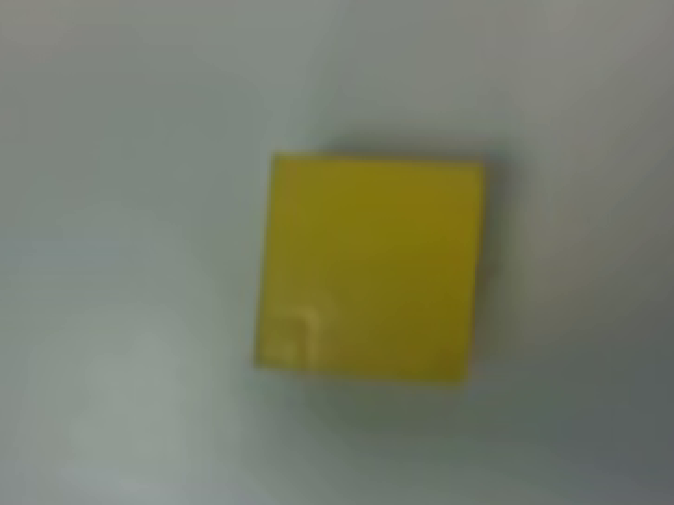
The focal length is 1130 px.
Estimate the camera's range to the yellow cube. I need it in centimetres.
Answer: 20.9
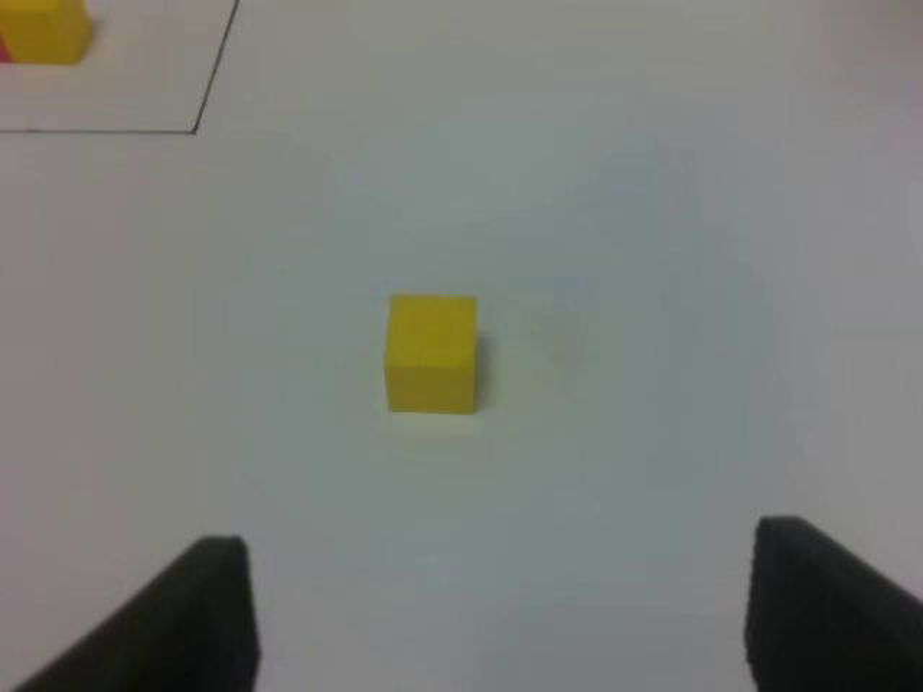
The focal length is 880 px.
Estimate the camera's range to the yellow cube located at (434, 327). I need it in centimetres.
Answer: 39.1
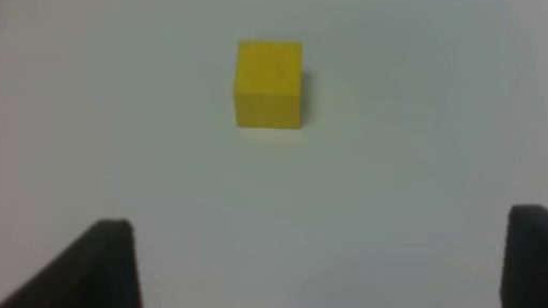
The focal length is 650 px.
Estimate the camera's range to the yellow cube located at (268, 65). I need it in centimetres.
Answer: 39.0
